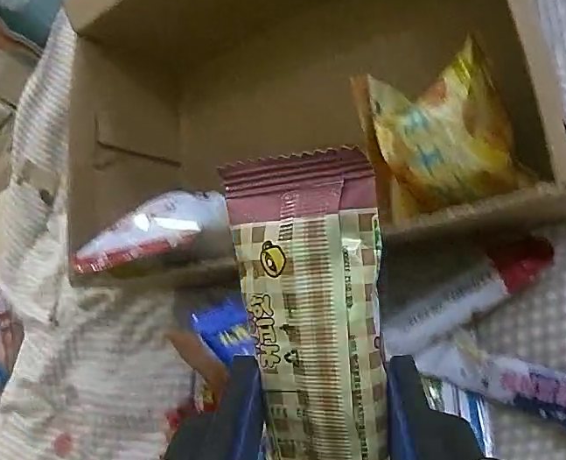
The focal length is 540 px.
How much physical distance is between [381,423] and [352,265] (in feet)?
0.117

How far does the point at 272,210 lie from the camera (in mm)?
114

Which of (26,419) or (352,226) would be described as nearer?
(352,226)

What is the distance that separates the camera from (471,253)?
23.5 cm

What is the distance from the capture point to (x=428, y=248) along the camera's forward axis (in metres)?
0.250

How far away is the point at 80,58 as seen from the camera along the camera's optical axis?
0.346m

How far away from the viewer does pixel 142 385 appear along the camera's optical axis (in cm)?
34.8

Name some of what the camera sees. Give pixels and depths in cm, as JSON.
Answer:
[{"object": "cardboard box", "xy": [520, 3], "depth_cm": 18.7}, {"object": "checkered snack bar", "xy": [314, 328], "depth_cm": 11.2}]

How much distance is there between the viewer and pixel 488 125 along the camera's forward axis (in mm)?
220

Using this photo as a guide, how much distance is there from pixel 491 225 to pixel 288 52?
0.210 metres

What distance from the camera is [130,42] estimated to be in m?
0.366

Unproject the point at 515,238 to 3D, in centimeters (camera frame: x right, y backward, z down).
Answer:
(10.4, -22.6, 0.4)

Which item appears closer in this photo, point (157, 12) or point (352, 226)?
point (352, 226)

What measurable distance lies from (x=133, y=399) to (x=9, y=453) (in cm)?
16.5

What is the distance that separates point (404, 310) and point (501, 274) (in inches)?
1.83

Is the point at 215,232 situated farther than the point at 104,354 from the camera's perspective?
No

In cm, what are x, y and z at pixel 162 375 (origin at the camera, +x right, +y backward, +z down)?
(-8.0, -34.0, 9.4)

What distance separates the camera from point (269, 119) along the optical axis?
14.23 inches
